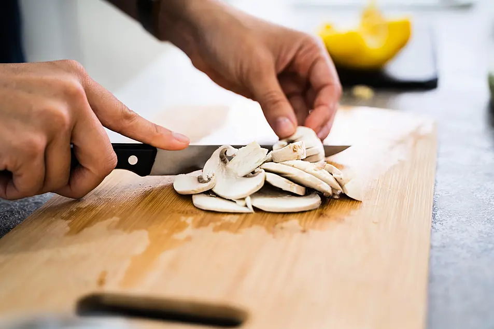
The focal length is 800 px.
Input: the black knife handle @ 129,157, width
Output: 0.020 metres
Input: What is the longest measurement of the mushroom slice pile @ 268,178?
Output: 0.127 metres
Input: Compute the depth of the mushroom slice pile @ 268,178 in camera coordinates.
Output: 0.551 metres
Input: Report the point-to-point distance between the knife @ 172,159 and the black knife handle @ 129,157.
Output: 0.032 metres
